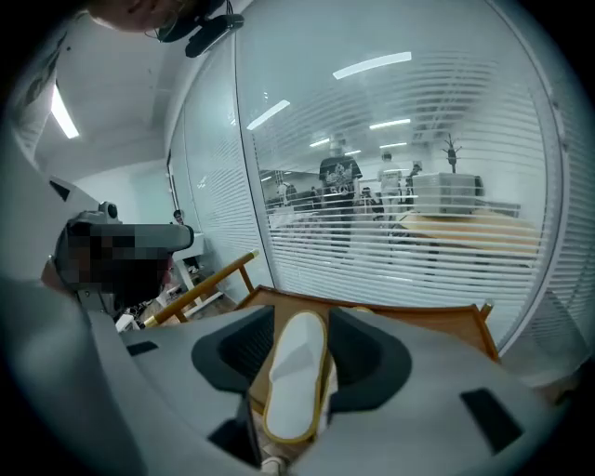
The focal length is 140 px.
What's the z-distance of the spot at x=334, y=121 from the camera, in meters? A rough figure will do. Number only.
0.33
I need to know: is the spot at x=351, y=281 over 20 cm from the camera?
Yes.
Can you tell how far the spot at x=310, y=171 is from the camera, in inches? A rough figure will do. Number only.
17
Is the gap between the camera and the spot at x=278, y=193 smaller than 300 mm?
No.
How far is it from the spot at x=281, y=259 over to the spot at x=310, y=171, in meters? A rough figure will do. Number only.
0.41
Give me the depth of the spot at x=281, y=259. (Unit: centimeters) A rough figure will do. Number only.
66
